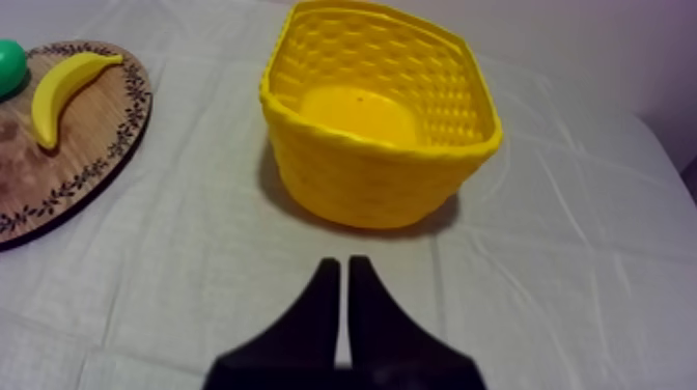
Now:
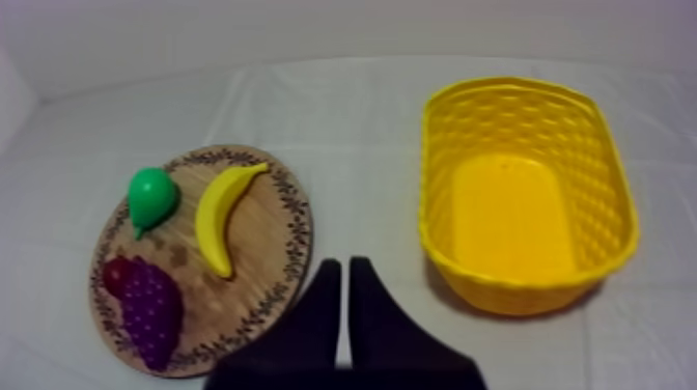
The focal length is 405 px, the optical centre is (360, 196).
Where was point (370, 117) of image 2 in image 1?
[235, 42]
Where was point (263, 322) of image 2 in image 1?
[73, 194]
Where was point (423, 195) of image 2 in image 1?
[271, 61]
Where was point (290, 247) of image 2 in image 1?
[122, 128]
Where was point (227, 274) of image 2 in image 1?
[51, 145]
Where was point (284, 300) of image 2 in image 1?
[101, 175]
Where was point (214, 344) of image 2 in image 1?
[15, 215]
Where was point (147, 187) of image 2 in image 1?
[1, 56]
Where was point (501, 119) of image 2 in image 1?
[365, 50]
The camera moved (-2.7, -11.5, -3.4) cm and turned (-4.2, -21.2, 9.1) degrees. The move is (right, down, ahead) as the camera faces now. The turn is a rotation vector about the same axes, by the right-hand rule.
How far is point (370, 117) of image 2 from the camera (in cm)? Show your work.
In image 1: (235, 42)
Lens distortion: too large to triangulate
Depth by eye: about 52.1 cm
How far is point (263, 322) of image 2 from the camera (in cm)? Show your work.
In image 1: (73, 194)
Lens distortion: too large to triangulate
Depth by eye: about 36.5 cm
